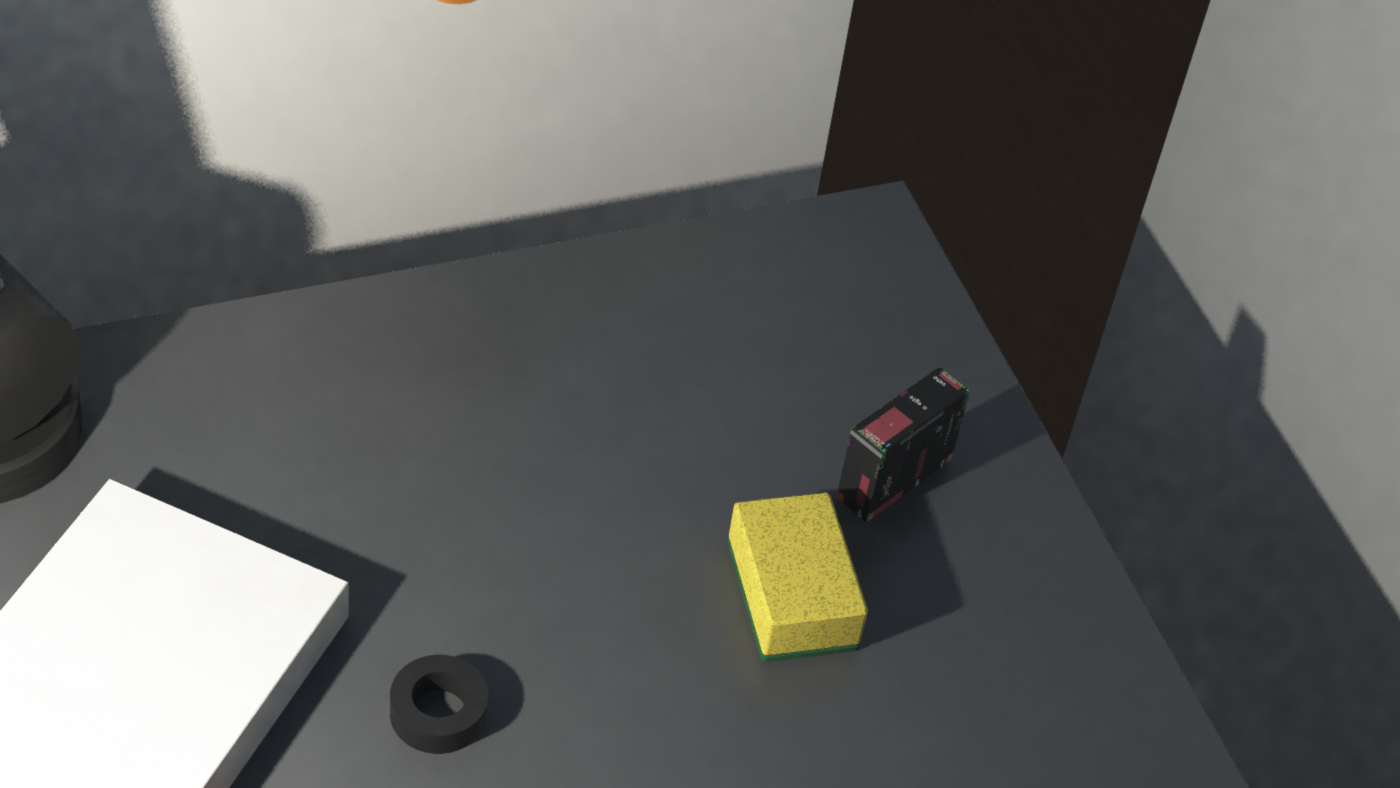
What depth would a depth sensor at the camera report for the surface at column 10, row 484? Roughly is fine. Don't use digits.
One hundred fifty-four centimetres.

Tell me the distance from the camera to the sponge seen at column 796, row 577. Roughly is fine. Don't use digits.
One hundred fifty-three centimetres.

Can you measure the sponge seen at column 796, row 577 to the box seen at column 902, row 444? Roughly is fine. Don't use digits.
Twelve centimetres.

